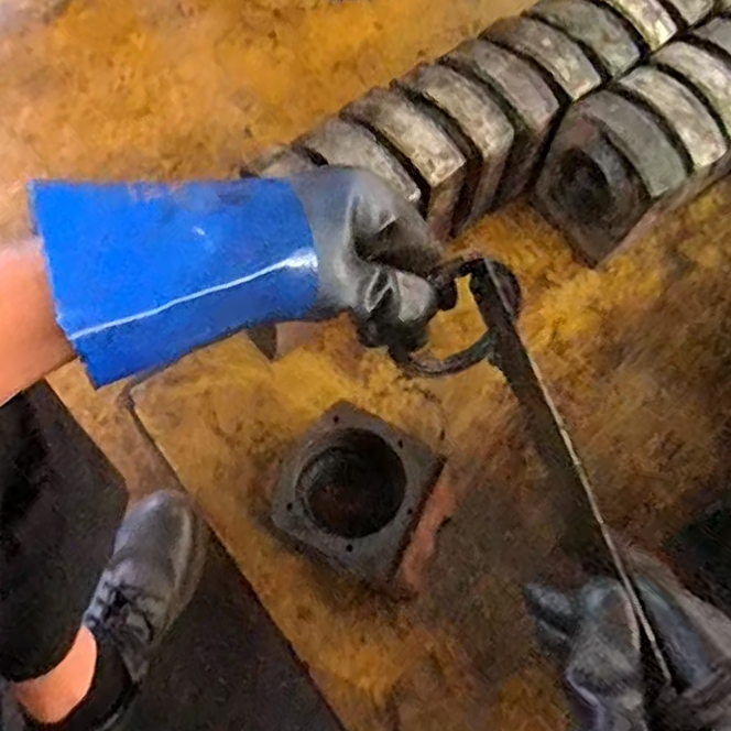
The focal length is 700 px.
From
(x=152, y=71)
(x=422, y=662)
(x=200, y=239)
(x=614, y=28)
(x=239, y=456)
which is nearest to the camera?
(x=200, y=239)

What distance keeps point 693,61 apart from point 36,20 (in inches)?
39.40

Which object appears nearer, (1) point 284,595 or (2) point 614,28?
(1) point 284,595

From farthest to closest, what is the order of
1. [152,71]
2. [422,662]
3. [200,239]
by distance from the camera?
[152,71]
[422,662]
[200,239]

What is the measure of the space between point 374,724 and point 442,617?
0.131 meters

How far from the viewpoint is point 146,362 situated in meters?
0.327

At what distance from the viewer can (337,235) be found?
34.0cm

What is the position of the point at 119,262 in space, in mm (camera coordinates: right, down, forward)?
(-106, -44, 302)

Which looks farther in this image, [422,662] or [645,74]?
[645,74]

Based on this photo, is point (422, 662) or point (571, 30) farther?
point (571, 30)

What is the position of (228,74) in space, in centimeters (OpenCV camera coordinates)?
(-21.9, -46.5, 111.8)

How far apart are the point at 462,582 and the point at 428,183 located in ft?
1.524

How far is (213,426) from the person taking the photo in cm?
86.3

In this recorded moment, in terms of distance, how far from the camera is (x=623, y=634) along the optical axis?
26.4 centimetres

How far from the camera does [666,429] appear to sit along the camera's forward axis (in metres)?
0.910

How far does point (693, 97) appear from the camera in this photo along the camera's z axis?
893mm

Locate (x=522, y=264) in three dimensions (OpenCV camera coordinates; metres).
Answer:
(0.223, -0.143, 0.996)

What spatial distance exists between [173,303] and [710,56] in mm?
908

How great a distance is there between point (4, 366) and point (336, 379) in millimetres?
596

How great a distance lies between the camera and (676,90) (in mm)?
892

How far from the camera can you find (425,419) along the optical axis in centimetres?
89.0

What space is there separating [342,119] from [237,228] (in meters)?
0.574

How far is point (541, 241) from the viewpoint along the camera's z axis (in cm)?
100.8
